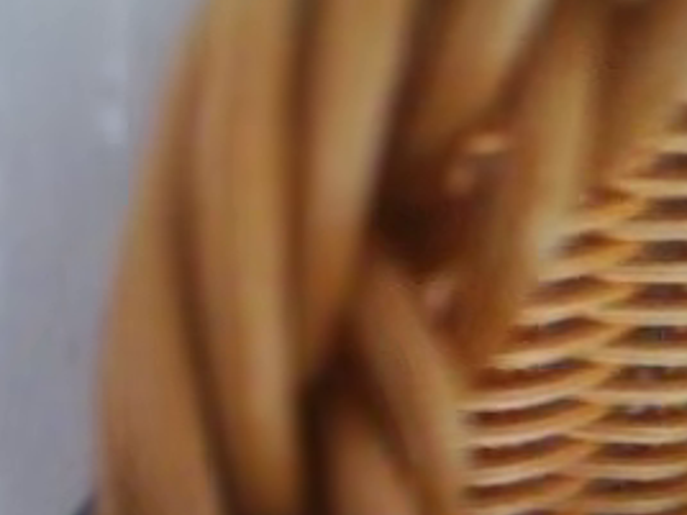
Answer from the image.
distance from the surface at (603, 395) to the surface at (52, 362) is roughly 6.6 centimetres
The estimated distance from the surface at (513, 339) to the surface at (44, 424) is 5.7 centimetres.
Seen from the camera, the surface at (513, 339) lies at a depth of 15.3 centimetres.
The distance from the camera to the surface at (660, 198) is 15.1 centimetres.
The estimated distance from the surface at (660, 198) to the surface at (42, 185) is 6.8 centimetres.
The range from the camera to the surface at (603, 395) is 16.3 centimetres.
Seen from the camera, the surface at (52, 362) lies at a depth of 15.5 centimetres.
